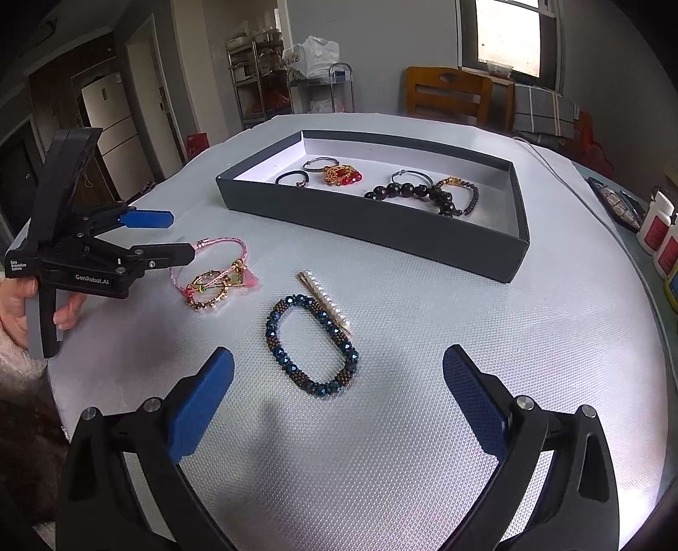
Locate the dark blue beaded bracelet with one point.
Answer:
[312, 346]

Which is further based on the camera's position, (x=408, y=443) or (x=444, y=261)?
(x=444, y=261)

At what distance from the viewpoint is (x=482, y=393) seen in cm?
7.1

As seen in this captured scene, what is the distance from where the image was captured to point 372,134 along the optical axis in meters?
0.300

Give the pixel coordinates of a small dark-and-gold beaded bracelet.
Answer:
(464, 193)

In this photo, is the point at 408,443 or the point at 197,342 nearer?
the point at 408,443

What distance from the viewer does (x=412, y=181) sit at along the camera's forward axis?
275 millimetres

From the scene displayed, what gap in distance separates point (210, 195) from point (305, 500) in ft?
1.144

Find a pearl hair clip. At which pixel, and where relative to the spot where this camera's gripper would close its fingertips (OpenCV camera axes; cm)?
[329,303], offset (-0.6, -2.0, 3.7)

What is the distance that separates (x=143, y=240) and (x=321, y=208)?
23.7 cm

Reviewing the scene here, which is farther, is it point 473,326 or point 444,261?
point 444,261

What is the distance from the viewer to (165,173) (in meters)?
2.614

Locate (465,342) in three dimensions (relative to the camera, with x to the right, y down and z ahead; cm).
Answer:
(7.8, 3.9, 14.0)

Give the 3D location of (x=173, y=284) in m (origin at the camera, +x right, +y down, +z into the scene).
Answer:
(-0.143, 0.005, 0.198)

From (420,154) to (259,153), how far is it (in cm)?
20.0

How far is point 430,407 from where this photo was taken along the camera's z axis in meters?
0.117

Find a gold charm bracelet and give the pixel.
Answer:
(208, 290)

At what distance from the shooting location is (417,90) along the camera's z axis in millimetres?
977

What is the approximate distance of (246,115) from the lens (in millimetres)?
2173

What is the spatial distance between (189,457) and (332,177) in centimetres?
28.6

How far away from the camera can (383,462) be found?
0.329 ft
